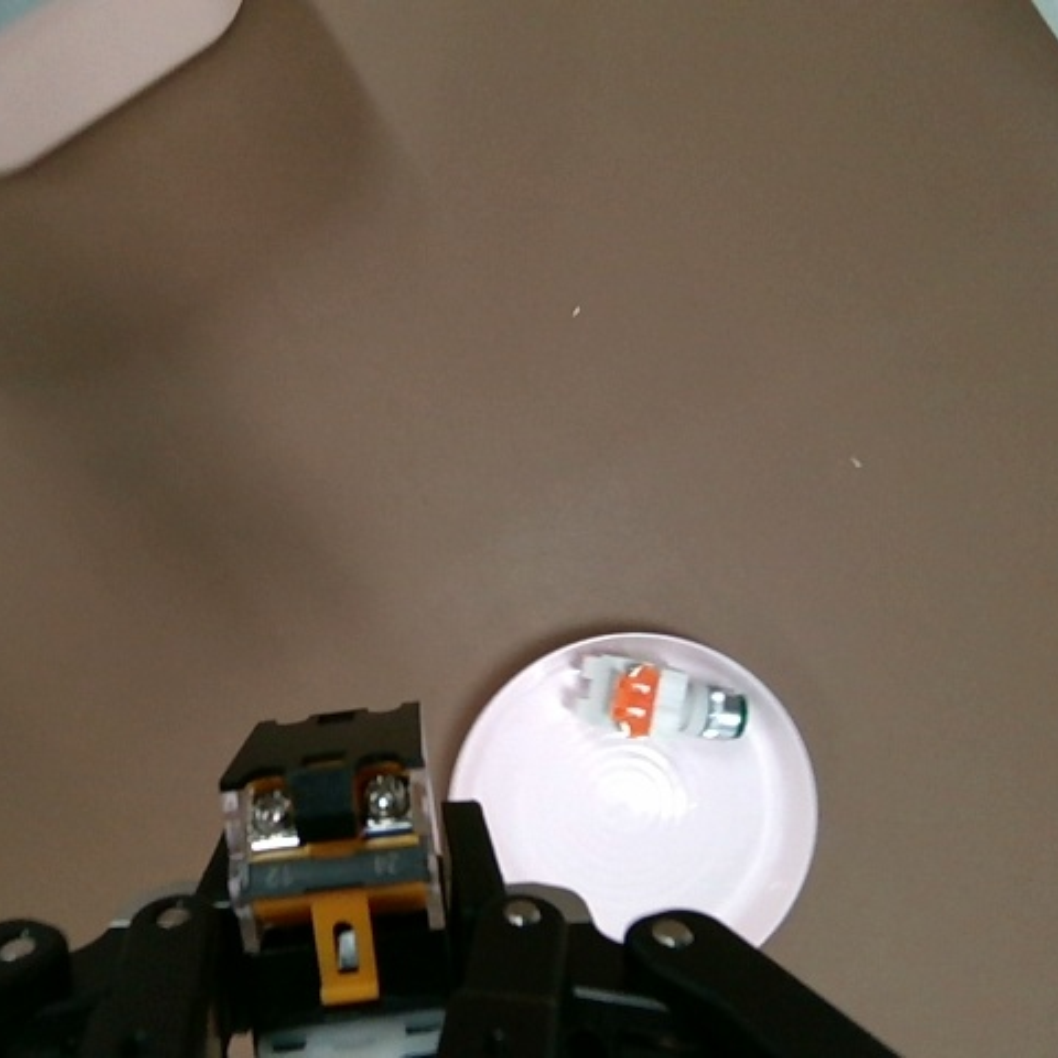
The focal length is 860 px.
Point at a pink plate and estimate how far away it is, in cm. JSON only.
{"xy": [677, 849], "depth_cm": 44.2}
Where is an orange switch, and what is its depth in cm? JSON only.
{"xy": [329, 829], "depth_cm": 11.7}
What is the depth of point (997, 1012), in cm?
44.5
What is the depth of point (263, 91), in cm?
44.1
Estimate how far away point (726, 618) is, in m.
0.444
